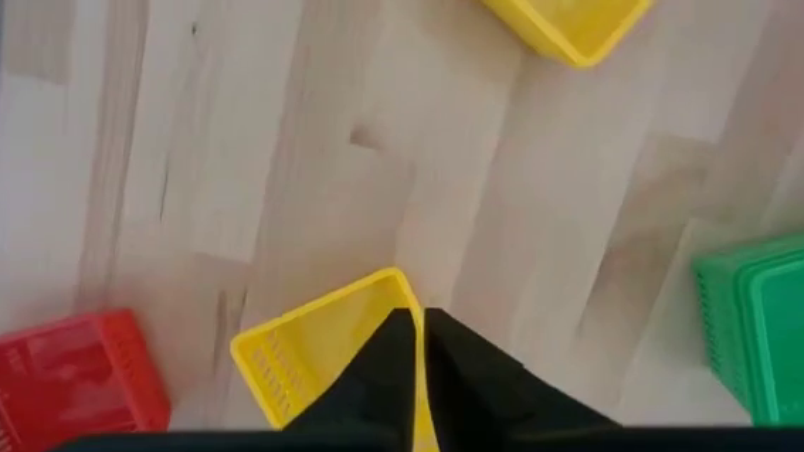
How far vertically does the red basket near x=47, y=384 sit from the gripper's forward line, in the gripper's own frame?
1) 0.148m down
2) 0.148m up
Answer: 1)
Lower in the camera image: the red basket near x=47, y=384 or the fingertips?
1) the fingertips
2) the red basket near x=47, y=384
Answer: 2)
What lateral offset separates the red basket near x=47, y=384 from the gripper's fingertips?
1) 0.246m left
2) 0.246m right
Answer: 1)
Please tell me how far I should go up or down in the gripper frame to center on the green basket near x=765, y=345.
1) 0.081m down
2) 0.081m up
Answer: 1)
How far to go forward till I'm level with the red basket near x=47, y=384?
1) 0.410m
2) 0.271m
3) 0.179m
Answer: 3)
